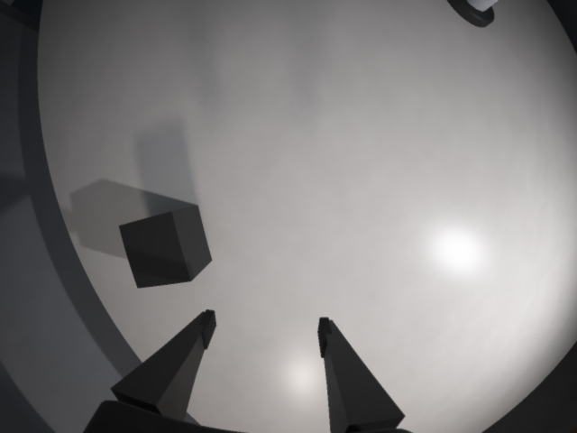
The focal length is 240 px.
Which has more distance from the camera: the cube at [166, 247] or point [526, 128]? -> point [526, 128]
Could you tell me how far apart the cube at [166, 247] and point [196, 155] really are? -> about 4.0 inches
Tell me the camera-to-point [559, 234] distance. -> about 9.5 inches
